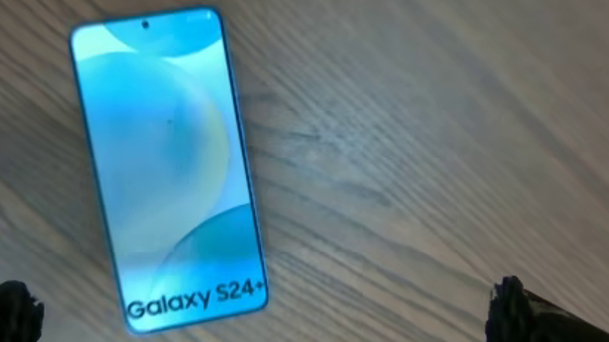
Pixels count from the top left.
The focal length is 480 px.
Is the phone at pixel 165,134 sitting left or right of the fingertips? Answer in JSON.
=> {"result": "left"}
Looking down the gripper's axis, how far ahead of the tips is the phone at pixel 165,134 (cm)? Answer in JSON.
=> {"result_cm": 14.6}
